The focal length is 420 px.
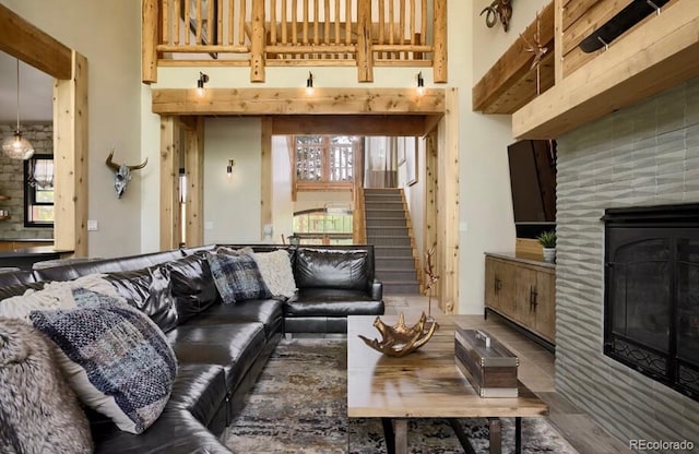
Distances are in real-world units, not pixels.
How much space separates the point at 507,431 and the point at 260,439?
4.10 feet

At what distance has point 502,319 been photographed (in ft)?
14.8

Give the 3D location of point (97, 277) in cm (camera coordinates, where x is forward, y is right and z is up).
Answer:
(197, -119, -24)

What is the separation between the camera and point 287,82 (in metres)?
5.07

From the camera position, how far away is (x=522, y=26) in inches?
146

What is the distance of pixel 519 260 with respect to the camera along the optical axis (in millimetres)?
3988

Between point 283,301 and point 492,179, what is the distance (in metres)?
2.99

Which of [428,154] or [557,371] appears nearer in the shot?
[557,371]

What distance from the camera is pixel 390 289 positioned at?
22.1 ft

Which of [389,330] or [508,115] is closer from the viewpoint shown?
[389,330]

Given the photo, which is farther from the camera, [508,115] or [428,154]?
[428,154]

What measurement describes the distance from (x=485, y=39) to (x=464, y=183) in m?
1.62

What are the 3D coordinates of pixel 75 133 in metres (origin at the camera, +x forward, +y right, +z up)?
(4.03, -2.64, 0.90)

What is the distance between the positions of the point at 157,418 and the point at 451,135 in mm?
4511

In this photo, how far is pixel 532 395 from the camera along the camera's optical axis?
5.16 ft

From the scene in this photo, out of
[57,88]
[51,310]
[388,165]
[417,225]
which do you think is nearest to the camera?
[51,310]

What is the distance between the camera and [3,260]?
325cm

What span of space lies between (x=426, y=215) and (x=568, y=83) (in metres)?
4.64

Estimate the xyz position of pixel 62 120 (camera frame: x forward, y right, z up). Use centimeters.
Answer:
(400, -274, 102)

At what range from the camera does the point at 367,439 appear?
2.05m

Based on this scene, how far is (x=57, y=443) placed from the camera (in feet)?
3.26

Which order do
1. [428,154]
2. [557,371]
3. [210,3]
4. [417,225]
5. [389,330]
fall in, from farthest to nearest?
[417,225] > [428,154] > [210,3] > [557,371] > [389,330]

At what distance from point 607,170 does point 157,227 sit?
4884 millimetres
